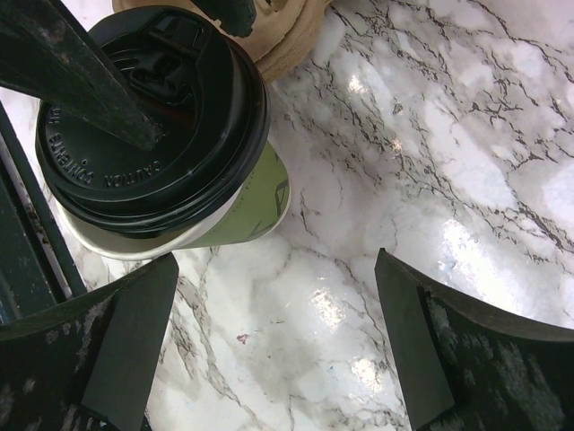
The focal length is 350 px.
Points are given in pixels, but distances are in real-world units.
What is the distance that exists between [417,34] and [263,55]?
105 mm

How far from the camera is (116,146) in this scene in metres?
0.116

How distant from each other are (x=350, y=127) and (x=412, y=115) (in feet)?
0.123

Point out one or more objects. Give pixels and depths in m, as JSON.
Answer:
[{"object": "paper cup", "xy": [256, 202], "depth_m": 0.163}, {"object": "black lid", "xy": [202, 119], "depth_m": 0.114}]

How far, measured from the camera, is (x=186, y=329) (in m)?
0.261

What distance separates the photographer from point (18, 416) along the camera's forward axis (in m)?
0.066

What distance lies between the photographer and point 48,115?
12.5 cm

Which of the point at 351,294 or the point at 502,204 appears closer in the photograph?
the point at 502,204

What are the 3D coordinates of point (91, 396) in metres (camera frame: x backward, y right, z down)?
(-0.086, -0.049, 0.044)

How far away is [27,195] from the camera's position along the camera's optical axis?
1.030ft

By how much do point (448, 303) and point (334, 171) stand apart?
145 millimetres

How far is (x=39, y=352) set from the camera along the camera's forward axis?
6.9 cm

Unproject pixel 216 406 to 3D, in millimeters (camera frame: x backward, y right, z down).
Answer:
(-256, -53, 138)

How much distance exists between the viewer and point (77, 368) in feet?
0.264

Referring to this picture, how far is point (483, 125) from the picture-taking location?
0.658 feet

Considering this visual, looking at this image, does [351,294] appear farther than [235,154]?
Yes

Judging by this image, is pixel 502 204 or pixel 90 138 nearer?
pixel 90 138

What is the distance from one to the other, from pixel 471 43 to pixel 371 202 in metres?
0.108
